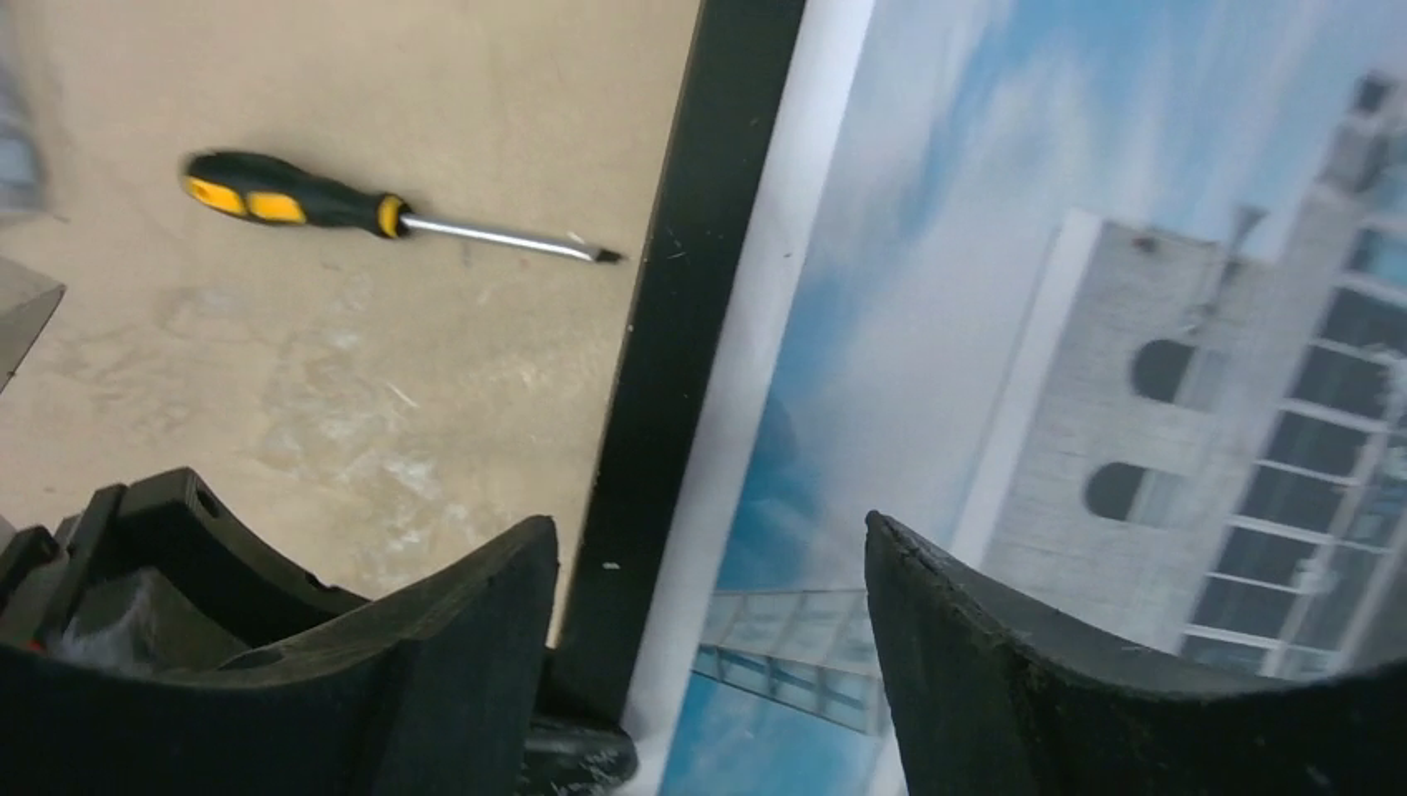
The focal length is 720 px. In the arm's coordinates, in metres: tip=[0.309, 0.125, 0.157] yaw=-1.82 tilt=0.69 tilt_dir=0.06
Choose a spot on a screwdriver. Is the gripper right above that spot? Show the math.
Screwdriver: at (251, 186)
Going straight down, the gripper lands at: (802, 416)
Error right in the picture ~ -0.233 m
Error up in the picture ~ 0.094 m
Picture right, in the arm's axes = (cos(yaw), sin(yaw)) = (cos(-1.82), sin(-1.82)) = (-0.247, -0.969)
Picture up, in the arm's axes = (-sin(yaw), cos(yaw)) = (0.969, -0.247)
Move = error right * picture right + error up * picture up = -0.233 * (-0.247, -0.969) + 0.094 * (0.969, -0.247) = (0.149, 0.203) m
New position = tip + move = (0.309, 0.125) + (0.149, 0.203) = (0.458, 0.328) m
Distance to move = sqrt(0.149**2 + 0.203**2) = 0.252 m
Lined up (within 0.02 m)? 0.252 >= 0.02, so no
